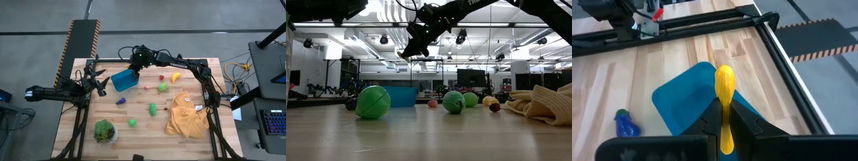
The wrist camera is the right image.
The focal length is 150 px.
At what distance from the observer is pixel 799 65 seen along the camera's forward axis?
1.390 m

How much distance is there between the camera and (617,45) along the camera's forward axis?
399mm

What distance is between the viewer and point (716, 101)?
0.324ft

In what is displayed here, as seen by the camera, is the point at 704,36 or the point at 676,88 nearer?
the point at 676,88

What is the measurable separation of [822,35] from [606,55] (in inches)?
74.16

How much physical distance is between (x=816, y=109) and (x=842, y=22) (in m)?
2.053

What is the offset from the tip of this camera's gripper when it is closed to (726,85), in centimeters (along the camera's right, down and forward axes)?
(-0.2, -1.5, -0.8)

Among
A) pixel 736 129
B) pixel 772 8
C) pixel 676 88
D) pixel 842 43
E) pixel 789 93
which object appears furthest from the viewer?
pixel 772 8

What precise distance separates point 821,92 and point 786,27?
2.669 ft

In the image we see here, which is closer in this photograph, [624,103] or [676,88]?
[676,88]

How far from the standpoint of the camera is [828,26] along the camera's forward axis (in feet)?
5.277

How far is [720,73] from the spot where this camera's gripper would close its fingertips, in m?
0.024

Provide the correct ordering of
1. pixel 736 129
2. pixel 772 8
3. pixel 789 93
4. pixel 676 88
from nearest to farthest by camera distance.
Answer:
pixel 736 129, pixel 676 88, pixel 789 93, pixel 772 8

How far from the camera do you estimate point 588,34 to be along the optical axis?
1.388ft

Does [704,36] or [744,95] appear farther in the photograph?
[704,36]

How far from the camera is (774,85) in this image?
1.075 feet

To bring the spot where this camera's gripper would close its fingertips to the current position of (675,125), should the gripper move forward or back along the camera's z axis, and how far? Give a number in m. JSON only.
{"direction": "forward", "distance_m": 0.172}

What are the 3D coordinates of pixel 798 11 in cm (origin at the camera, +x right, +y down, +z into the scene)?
(108.0, -87.4, 184.6)

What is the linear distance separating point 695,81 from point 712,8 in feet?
0.997

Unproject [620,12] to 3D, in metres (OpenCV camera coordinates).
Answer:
(-0.211, -0.152, 0.326)

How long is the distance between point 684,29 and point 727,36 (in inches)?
5.02

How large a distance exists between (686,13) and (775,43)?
0.300 metres

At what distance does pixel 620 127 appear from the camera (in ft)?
0.871

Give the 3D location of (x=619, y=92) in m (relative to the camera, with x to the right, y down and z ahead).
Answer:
(-0.221, 0.030, 0.338)

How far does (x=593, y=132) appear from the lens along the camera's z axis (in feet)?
0.958

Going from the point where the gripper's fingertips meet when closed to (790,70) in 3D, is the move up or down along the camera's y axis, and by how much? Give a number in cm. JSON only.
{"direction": "up", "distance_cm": 3.9}

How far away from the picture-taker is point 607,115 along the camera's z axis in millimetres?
310
